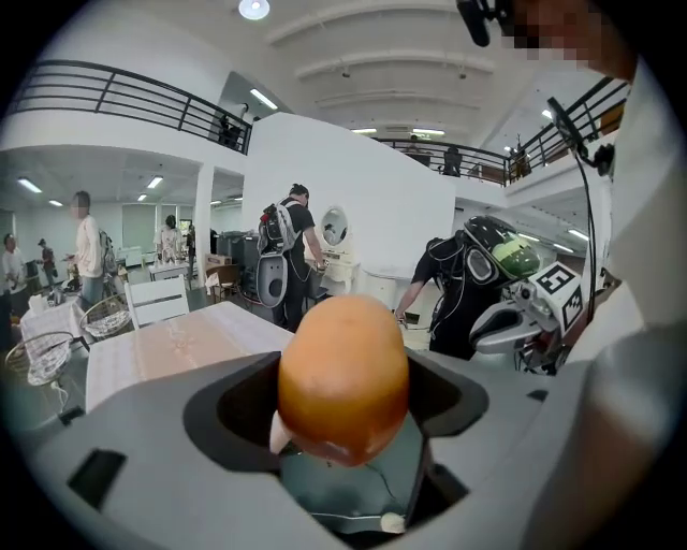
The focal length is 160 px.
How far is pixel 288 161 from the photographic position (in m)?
2.591

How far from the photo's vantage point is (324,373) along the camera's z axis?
7.7 centimetres

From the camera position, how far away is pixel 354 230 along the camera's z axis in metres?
2.439

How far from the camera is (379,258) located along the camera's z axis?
238.2 cm

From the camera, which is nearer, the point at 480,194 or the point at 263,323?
the point at 263,323

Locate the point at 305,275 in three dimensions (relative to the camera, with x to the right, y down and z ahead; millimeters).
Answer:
(-359, 21, 1515)

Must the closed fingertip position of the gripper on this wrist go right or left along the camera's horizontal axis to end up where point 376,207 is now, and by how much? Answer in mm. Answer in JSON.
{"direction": "right", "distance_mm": 483}

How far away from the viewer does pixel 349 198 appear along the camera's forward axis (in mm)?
2380

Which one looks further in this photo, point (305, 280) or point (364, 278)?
point (364, 278)

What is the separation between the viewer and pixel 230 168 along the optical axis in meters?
2.636

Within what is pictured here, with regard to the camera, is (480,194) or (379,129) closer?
(480,194)

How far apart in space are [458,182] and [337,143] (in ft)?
10.063

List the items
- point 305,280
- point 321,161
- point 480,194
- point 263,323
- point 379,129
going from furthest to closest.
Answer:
1. point 379,129
2. point 480,194
3. point 321,161
4. point 305,280
5. point 263,323

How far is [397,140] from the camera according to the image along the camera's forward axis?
3300 mm

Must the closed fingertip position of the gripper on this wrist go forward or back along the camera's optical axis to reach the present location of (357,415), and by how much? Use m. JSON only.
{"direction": "back", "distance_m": 0.041}

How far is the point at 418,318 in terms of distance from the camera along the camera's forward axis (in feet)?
7.401

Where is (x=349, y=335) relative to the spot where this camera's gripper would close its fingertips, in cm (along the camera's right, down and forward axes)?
(-0.4, -1.8, -2.1)

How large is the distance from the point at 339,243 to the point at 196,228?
274.6 centimetres

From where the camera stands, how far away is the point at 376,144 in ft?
6.825

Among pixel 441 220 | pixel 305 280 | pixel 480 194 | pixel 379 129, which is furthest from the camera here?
pixel 379 129

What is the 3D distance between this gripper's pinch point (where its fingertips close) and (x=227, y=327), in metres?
0.670

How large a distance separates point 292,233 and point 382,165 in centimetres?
181.7

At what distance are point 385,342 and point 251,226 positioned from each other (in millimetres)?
3712

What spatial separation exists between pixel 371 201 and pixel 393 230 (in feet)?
1.782

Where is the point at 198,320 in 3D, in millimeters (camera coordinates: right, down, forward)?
(-624, 204, 544)

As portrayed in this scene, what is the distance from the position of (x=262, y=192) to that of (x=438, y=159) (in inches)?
177.73

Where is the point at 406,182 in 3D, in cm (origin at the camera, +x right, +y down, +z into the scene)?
(91.1, -131.9, 206.9)
